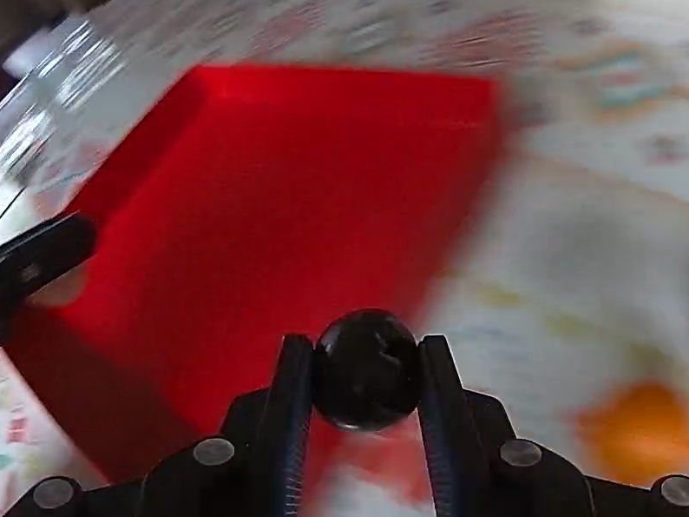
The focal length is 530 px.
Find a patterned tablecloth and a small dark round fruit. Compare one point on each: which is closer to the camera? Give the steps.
Patterned tablecloth: at (670, 149), depth ≈ 21.6 cm
Small dark round fruit: at (367, 379), depth ≈ 10.9 cm
Comparison: 10.9 < 21.6
Closer to the camera: small dark round fruit
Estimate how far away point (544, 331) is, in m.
0.187
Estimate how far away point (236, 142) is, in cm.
33.0
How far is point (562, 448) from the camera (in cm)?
15.7
